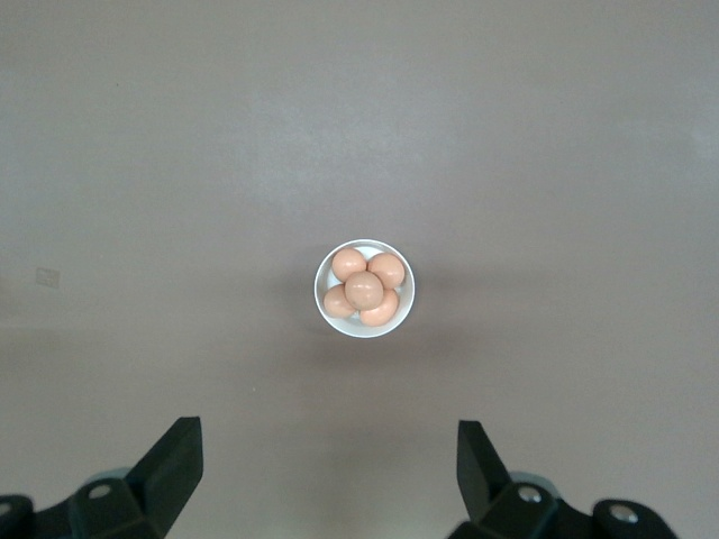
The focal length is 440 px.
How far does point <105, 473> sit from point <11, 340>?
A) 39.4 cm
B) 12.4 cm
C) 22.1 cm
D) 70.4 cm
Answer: C) 22.1 cm
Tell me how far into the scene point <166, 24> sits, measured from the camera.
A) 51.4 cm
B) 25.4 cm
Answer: A) 51.4 cm
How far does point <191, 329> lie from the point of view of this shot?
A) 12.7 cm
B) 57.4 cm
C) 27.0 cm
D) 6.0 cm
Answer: B) 57.4 cm
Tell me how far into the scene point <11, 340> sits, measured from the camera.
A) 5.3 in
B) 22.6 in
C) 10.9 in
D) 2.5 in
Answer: B) 22.6 in
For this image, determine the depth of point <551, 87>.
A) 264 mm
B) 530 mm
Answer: B) 530 mm
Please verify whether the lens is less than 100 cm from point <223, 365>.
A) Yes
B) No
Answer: A) Yes
